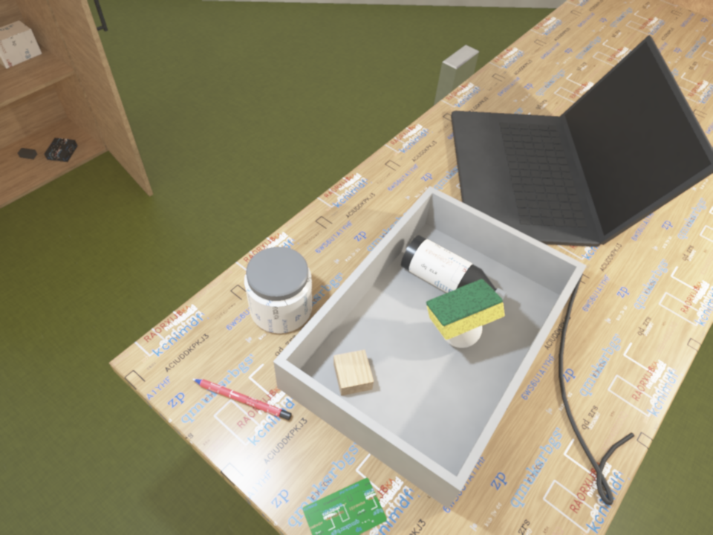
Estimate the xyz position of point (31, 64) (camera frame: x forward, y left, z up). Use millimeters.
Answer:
(1705, 1001, 626)

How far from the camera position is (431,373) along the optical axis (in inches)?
29.74

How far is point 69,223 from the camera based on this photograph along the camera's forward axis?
1751 mm

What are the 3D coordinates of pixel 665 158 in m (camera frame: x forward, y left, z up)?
(0.845, -0.471, 0.166)

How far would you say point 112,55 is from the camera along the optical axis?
2.303 meters

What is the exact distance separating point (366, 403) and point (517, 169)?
20.71 inches

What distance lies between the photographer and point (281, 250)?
75.3cm

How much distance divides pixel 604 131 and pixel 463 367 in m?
0.521

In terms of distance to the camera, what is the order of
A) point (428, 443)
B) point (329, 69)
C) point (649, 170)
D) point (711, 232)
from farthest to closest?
point (329, 69) → point (711, 232) → point (649, 170) → point (428, 443)

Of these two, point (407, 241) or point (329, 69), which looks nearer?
point (407, 241)

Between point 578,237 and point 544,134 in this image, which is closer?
point 578,237

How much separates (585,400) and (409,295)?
0.919 ft

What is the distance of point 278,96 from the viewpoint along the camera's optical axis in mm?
2192

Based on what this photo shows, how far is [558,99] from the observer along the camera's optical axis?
1152 millimetres

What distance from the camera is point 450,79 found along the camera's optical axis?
206.0 centimetres

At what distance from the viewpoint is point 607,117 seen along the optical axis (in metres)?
0.981

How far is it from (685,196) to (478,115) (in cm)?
40.2
